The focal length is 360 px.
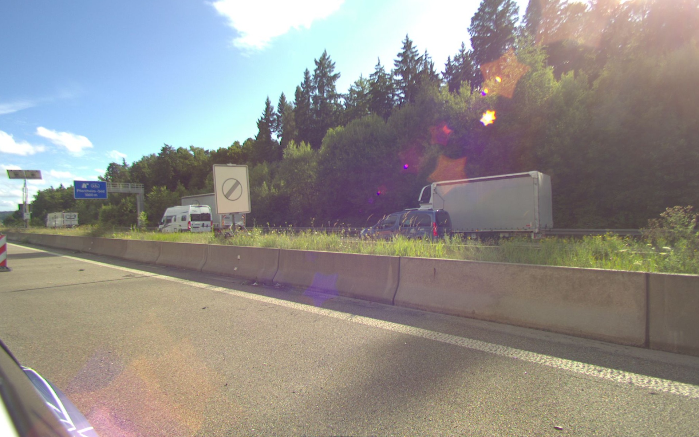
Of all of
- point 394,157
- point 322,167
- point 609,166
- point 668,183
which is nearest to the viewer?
point 668,183

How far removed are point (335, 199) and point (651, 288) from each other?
3044cm

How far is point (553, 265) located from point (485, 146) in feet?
74.1

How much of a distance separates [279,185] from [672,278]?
42252mm

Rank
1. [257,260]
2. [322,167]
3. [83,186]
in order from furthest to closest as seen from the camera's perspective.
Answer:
[83,186] > [322,167] > [257,260]

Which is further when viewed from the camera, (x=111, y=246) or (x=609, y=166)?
(x=609, y=166)

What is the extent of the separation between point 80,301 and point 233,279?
343cm

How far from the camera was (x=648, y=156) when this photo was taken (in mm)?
20011

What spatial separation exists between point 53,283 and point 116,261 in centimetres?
628

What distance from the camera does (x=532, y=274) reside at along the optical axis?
5.12 metres

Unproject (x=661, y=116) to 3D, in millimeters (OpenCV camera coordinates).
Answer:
(18953, -5863, 21707)

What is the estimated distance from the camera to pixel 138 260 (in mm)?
14430

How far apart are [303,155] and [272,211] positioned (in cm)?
736

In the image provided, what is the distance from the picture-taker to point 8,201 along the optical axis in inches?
482

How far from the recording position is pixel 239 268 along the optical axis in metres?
9.87

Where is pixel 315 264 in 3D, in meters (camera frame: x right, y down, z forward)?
(-0.63, 1.03, 8.07)

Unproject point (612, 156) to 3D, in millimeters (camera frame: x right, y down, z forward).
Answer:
(16237, -3558, 21957)

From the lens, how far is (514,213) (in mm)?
16107

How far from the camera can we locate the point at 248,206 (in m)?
12.6

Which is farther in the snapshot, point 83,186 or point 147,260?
point 83,186

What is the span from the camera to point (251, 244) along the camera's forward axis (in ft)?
33.4

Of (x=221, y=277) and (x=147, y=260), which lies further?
(x=147, y=260)

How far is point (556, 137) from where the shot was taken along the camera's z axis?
82.4 ft
